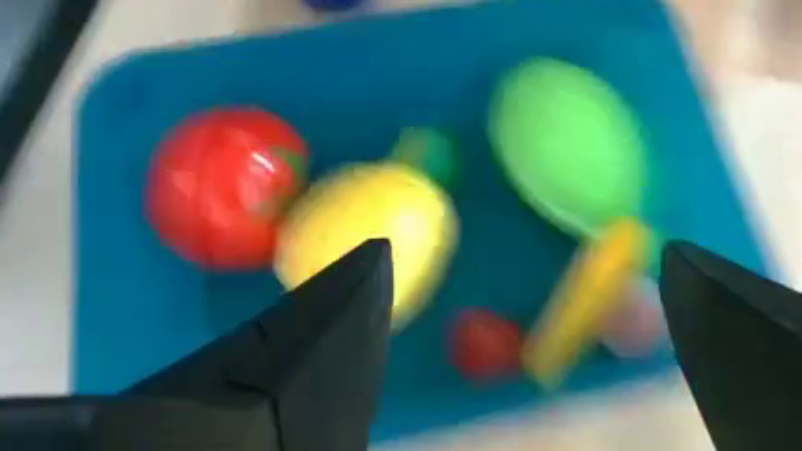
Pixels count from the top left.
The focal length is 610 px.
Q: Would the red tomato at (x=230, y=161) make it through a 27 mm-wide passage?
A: no
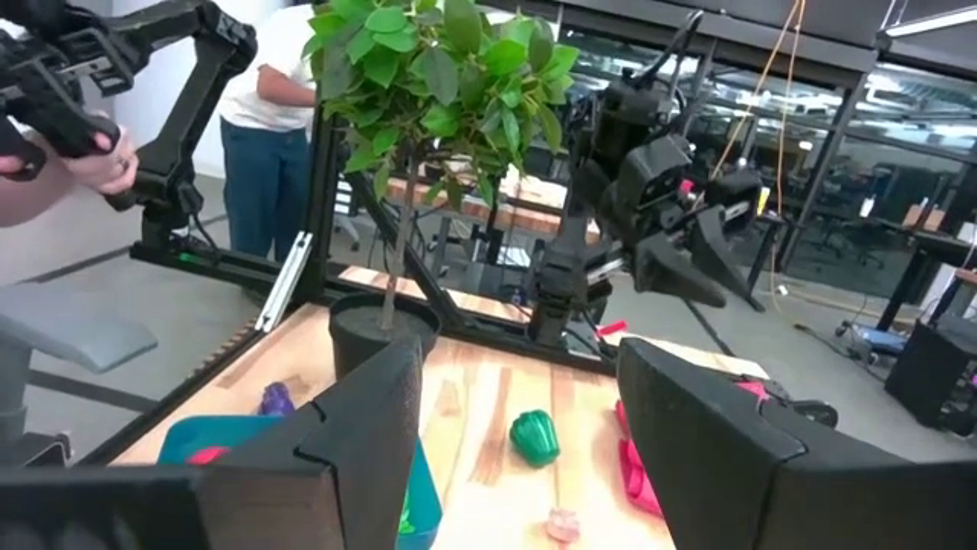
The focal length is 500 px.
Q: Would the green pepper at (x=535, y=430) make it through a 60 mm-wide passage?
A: yes
